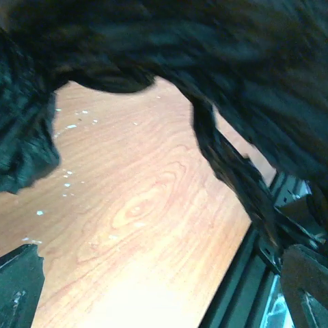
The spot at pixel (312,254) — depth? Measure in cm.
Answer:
8 centimeters
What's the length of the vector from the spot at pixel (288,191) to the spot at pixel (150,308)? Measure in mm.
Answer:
383 millimeters
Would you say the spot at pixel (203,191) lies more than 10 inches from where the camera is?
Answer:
yes
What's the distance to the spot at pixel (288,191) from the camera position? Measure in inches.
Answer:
21 inches
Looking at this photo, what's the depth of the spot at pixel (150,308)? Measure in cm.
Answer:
25 centimeters
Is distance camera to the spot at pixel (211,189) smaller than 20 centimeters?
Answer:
no
